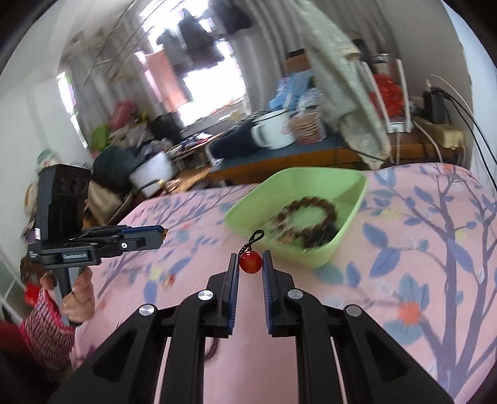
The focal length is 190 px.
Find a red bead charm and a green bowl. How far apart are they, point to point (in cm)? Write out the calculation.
Red bead charm: at (251, 261), depth ≈ 12.1 cm
Green bowl: at (342, 187), depth ≈ 27.3 cm
Offset in the image plane ≈ 16.1 cm
Depth offset = 27.3 − 12.1 = 15.2 cm
Total distance = √(offset in the image plane² + depth offset²) = √(16.1² + 15.2²) = 22.1 cm
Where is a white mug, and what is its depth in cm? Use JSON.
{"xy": [273, 134], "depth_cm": 43.6}
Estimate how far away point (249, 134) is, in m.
0.460
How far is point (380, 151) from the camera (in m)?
0.281
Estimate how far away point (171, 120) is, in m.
1.938
